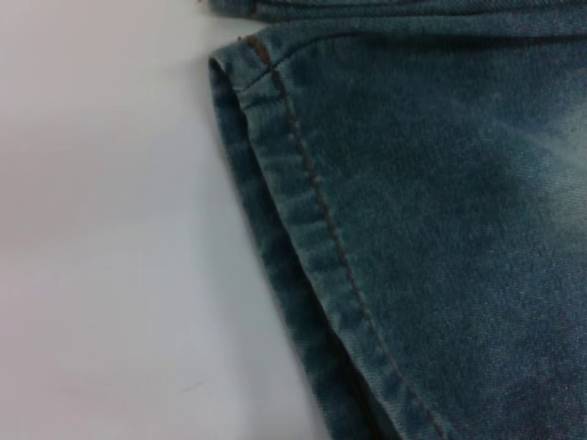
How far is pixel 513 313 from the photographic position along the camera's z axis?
198 mm

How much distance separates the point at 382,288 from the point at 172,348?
0.254 ft

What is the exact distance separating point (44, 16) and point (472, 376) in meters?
0.202

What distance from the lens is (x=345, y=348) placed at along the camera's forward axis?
198mm

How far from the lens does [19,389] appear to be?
19.6cm

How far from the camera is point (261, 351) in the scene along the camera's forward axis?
0.198 meters

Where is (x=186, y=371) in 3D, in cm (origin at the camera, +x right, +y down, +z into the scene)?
(-3.5, 5.3, 19.7)

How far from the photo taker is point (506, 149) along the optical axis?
19.8 cm

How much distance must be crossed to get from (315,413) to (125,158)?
114 mm

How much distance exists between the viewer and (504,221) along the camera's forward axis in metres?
0.198

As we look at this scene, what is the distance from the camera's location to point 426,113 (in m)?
0.198

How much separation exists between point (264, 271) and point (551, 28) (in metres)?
0.129

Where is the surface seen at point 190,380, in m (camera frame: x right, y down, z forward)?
(-0.034, 0.056, 0.197)

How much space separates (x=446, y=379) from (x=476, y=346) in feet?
0.051

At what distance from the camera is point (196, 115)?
0.673 ft

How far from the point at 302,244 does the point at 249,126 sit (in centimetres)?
4.6

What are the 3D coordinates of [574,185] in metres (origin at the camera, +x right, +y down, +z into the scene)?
(0.100, -0.013, 0.198)

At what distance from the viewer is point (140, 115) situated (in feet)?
0.672
